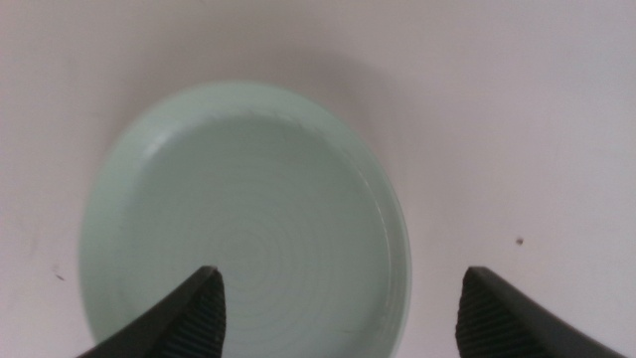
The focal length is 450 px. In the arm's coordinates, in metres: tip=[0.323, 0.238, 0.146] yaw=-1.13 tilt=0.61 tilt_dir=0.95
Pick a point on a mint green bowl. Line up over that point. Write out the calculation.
Mint green bowl: at (243, 219)
Spot straight below the gripper: (406, 277)
Gap right in the picture ≈ -0.089 m
Gap up in the picture ≈ 0.031 m
Picture right, in the arm's axes = (cos(yaw), sin(yaw)) = (cos(-1.13), sin(-1.13)) = (0.427, -0.904)
Picture up, in the arm's axes = (-sin(yaw), cos(yaw)) = (0.904, 0.427)
Move = gap right × picture right + gap up × picture up = -0.089 × (0.427, -0.904) + 0.031 × (0.904, 0.427) = (-0.010, 0.094) m
Target = tip + move = (0.323, 0.238) + (-0.010, 0.094) = (0.313, 0.332) m
Length of the move = √((-0.010)² + 0.094²) = 0.095 m
Already lined up (within 0.02 m)? 0.095 ≥ 0.02, so no
